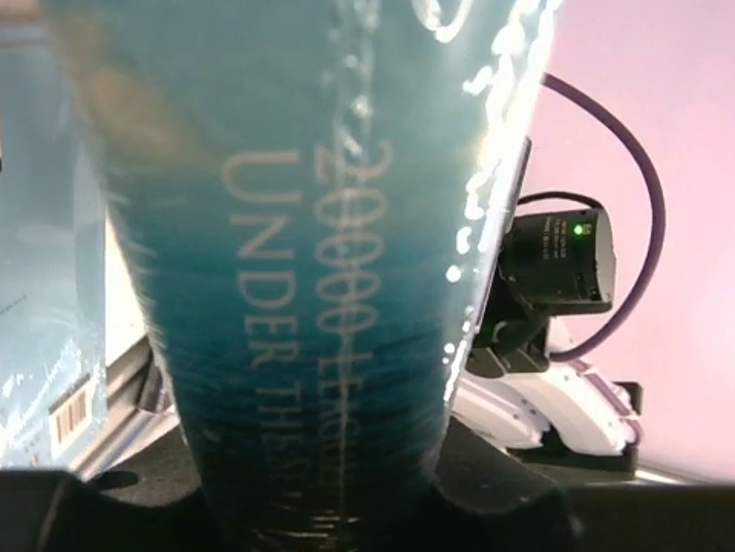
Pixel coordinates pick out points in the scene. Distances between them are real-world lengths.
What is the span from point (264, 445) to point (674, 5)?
2.616 feet

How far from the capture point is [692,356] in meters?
0.839

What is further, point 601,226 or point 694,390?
point 694,390

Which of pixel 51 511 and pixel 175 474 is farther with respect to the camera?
pixel 175 474

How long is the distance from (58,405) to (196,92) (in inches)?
11.13

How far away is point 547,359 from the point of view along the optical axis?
1.526 feet

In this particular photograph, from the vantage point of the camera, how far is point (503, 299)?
1.322ft

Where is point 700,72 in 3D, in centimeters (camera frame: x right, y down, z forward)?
(38.5, -23.5, 71.6)

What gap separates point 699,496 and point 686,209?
83.5 cm

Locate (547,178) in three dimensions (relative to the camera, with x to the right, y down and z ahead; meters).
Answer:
(0.231, -0.125, 0.789)

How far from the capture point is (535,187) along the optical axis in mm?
796

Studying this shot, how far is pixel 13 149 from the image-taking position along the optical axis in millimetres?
204

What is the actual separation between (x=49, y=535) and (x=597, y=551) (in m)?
0.030

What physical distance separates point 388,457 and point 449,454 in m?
0.020

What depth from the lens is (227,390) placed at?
0.190 feet

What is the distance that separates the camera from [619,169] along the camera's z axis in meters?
0.768

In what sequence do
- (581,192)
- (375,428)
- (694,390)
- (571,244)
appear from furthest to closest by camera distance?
1. (694,390)
2. (581,192)
3. (571,244)
4. (375,428)

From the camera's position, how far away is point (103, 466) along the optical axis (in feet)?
1.200

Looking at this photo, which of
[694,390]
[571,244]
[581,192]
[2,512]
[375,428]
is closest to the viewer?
[2,512]

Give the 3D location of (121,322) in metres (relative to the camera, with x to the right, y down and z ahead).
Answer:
(-0.147, 0.028, 0.349)

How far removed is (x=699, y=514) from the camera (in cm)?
3.4

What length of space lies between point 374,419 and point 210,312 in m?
0.020
